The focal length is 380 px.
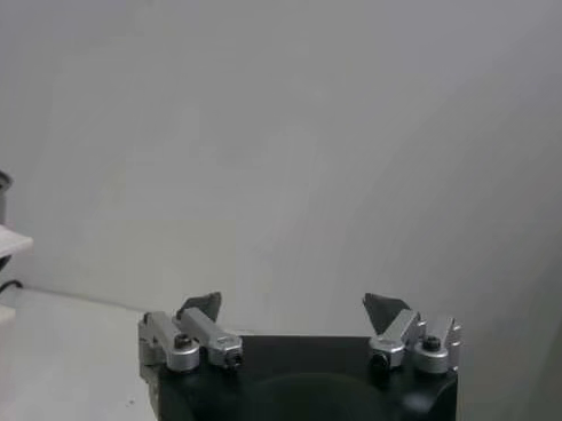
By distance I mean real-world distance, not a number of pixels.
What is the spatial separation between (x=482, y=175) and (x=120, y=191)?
52.6 cm

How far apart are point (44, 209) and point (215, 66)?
346mm

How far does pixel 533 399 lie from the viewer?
23.10 inches

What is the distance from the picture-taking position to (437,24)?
493 millimetres

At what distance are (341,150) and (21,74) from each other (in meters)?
0.482

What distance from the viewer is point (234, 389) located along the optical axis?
5.13 inches

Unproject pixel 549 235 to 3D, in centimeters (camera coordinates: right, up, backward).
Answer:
(38.5, -3.5, -53.6)

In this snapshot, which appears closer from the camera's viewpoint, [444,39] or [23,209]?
[444,39]

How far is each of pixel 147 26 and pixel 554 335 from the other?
75.0cm

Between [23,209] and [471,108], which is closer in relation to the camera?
[471,108]

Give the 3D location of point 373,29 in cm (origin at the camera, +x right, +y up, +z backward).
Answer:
(12.4, 24.2, -50.0)

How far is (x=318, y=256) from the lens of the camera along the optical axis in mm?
563

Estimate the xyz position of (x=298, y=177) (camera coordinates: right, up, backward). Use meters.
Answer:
(0.025, 0.047, -0.543)

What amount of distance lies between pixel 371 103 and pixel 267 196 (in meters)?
0.195

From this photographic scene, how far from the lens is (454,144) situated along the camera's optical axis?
0.521m

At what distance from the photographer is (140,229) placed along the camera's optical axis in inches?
22.47

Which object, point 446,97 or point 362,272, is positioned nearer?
point 446,97

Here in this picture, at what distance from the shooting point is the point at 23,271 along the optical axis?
0.595m

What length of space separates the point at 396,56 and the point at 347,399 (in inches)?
19.02

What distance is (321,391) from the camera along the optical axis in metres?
0.131

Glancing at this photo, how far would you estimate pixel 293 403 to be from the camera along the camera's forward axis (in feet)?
0.405
